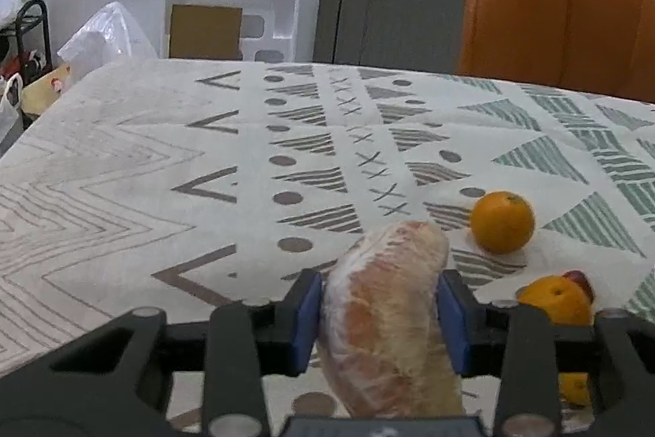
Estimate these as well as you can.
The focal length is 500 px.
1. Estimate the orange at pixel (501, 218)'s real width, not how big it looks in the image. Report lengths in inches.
The orange at pixel (501, 218): about 1.5 in.
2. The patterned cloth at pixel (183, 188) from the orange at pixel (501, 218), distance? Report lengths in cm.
Roughly 19.4 cm.
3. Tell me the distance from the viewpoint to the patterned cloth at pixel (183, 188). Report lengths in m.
Depth: 0.295 m.
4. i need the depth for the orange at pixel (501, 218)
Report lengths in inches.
About 11.1 in.
